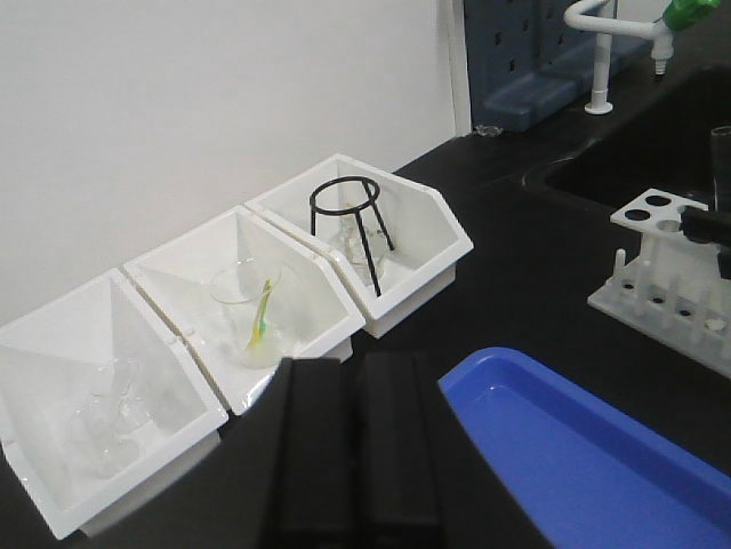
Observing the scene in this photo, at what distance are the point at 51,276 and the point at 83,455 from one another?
0.714 feet

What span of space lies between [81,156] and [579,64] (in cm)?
83.4

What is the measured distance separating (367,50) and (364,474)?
0.795 metres

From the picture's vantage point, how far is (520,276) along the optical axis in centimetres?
66.6

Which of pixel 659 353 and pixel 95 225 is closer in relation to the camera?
pixel 659 353

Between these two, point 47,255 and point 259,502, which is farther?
point 47,255

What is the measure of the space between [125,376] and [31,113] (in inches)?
11.41

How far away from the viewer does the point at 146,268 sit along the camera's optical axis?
643mm

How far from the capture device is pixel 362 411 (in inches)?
3.83

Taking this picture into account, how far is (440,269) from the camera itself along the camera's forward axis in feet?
2.008

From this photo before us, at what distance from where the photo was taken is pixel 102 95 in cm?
61.1

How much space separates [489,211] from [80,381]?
55.1 centimetres

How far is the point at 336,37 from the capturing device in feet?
2.522

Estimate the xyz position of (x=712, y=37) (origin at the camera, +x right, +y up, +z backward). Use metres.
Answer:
(0.703, 0.429, -1.122)

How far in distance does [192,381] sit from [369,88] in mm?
519

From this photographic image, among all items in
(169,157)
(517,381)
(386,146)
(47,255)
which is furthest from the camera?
(386,146)

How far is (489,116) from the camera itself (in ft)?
3.109

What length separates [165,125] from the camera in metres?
0.665

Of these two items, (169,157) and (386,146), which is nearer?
(169,157)

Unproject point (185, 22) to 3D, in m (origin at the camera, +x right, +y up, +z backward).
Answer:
(-0.193, 0.261, -0.638)

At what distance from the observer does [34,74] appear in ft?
1.855

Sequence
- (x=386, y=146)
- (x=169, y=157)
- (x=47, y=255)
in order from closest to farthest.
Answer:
(x=47, y=255), (x=169, y=157), (x=386, y=146)

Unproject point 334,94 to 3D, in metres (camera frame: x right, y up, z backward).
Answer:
(-0.032, 0.226, -0.800)
